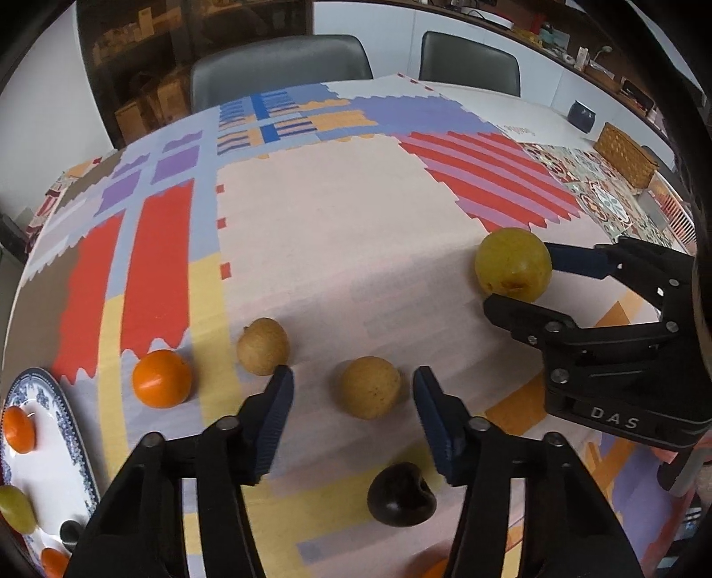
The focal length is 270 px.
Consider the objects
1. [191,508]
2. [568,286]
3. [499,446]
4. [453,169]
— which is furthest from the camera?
[453,169]

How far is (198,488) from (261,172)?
9.55 inches

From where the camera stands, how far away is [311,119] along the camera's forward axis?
28.4cm

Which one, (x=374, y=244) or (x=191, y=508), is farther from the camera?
(x=374, y=244)

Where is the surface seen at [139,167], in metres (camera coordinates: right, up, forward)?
(-0.284, 0.180, 0.248)

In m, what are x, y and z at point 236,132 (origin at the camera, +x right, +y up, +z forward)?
(-0.146, 0.213, 0.271)

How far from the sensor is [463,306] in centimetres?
15.5

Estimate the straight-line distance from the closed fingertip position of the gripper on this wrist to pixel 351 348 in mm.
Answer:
15

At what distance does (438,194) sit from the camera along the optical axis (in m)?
0.209

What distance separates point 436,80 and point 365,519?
2.886 ft

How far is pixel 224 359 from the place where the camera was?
0.134 meters

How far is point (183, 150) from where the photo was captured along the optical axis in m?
0.258

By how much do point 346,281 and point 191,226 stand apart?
0.442ft

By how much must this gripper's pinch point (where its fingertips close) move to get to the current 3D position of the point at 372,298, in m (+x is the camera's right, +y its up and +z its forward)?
(0.011, 0.037, 0.026)

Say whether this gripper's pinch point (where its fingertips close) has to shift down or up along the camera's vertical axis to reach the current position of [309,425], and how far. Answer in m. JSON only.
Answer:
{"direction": "down", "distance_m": 0.024}

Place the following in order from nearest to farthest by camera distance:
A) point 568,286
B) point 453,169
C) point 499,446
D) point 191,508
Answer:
point 499,446, point 191,508, point 568,286, point 453,169

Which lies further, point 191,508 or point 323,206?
point 323,206

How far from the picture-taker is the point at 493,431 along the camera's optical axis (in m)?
0.069

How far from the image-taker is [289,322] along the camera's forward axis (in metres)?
0.147

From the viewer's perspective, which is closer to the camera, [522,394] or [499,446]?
[499,446]

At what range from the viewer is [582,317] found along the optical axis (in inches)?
6.07

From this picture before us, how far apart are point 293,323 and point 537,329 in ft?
0.400

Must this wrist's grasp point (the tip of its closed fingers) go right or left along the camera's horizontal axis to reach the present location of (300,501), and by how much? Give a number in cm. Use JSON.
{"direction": "left", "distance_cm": 2.4}

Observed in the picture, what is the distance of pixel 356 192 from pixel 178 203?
0.528ft

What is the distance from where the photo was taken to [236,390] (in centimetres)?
12.6

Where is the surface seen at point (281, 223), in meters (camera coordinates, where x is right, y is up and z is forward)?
(-0.051, 0.056, 0.185)

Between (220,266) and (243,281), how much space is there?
0.023m
